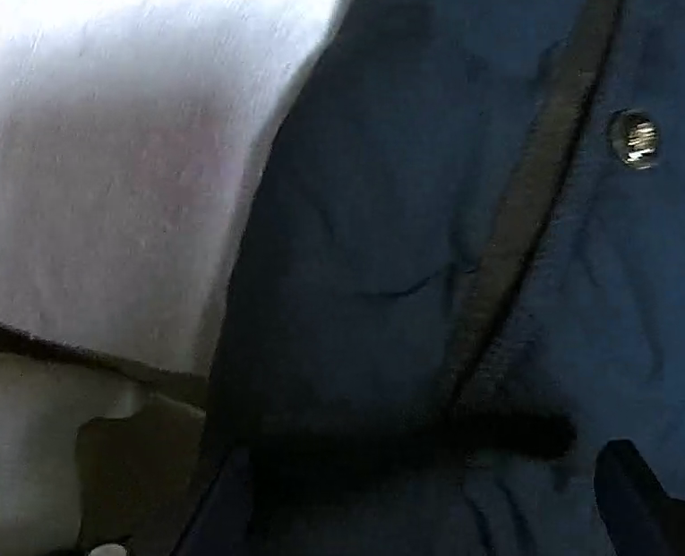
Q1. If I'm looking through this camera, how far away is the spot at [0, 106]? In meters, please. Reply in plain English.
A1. In this image, the depth of the spot at [0, 106] is roughly 0.124 m.

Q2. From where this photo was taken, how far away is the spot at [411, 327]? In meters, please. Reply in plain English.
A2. The camera is separated from the spot at [411, 327] by 0.118 m.

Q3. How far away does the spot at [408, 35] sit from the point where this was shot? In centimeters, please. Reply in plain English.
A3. Measured from the camera, the spot at [408, 35] is 12.2 cm away.

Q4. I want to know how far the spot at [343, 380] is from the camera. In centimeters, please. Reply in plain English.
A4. Measured from the camera, the spot at [343, 380] is 11.8 cm away.

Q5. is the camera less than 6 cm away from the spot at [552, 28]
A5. no

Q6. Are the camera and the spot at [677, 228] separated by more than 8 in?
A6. no

